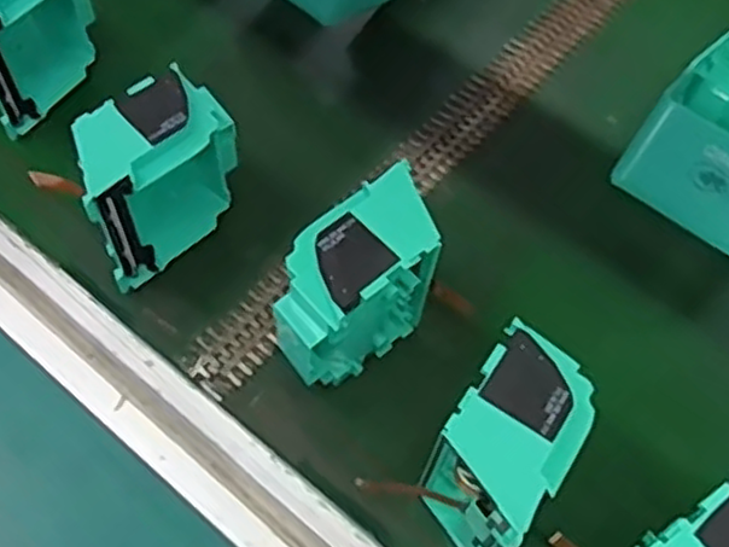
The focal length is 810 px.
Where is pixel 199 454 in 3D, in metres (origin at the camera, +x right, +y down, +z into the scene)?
(-0.068, 0.075, 0.334)

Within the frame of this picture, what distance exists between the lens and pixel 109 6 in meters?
0.452

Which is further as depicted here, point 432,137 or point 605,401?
point 432,137

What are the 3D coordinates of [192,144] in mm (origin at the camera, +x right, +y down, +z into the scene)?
(-73, -55, 342)

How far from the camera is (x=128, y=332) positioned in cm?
36.8

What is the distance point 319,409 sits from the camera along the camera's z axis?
34.9 centimetres

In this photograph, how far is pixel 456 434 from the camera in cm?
27.4

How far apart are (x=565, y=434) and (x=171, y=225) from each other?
0.693 feet

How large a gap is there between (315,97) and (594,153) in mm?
154

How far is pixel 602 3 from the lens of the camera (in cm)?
49.3

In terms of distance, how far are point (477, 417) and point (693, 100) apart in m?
0.242

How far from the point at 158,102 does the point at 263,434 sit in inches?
5.85

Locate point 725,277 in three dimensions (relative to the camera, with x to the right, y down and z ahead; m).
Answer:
(0.175, 0.002, 0.398)

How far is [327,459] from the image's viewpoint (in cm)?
33.8

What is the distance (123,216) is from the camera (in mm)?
355

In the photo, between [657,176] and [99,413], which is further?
[657,176]

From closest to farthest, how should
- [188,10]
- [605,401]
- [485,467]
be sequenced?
[485,467], [605,401], [188,10]

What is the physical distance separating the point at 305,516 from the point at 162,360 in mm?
96

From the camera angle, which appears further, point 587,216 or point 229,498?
point 587,216

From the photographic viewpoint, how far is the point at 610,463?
352 mm

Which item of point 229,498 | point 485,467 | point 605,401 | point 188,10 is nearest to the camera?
point 485,467

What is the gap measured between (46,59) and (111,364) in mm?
192

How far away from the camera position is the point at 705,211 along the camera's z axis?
37.8 centimetres
